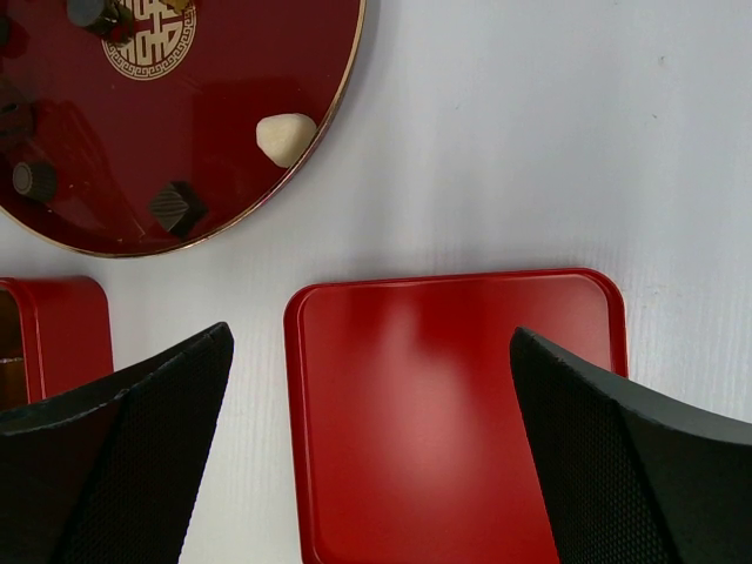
**Question:** Measuring the gap starting at the gripper and ending at the gold emblem at column 158, row 47, which direction would the ruler point, from the camera's view, right or left?
**Answer:** left

**Question:** If this image were projected onto a thin translucent screen, which side of the gold emblem at column 158, row 47 would the lid at column 416, row 470 seem to be on, right or left, to someone standing behind the screen?
**Answer:** left

